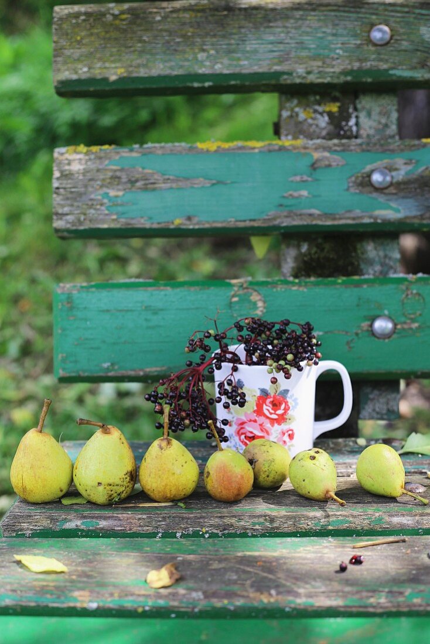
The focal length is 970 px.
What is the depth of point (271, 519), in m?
0.764
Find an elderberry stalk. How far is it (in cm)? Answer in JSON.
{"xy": [212, 359], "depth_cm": 86.2}
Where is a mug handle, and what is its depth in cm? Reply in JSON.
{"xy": [347, 398], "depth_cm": 90.7}
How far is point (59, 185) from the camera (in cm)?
101.5
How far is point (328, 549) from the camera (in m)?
0.712
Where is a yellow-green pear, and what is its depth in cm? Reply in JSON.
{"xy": [40, 465], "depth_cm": 78.7}
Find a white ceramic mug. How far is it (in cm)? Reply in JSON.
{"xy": [278, 406], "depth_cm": 86.4}
